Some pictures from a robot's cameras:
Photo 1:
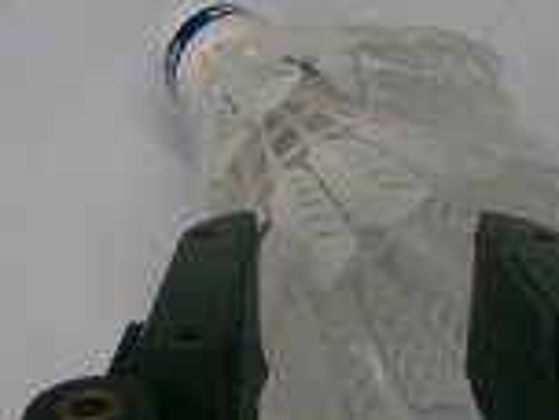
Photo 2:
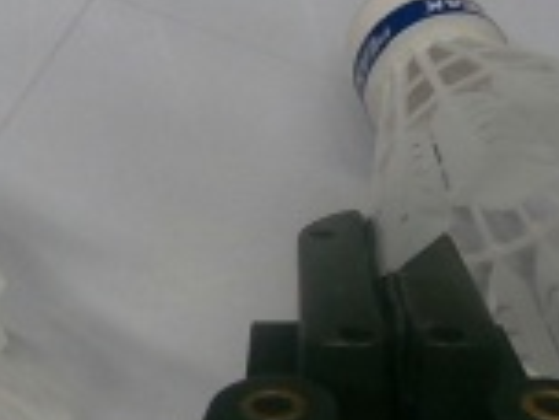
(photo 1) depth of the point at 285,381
Its depth is about 158 mm.
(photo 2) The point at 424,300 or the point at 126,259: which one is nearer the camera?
The point at 424,300, it seems.
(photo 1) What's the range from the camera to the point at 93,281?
Maybe 178 mm.
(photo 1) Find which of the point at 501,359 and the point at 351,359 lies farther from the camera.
The farther one is the point at 351,359.
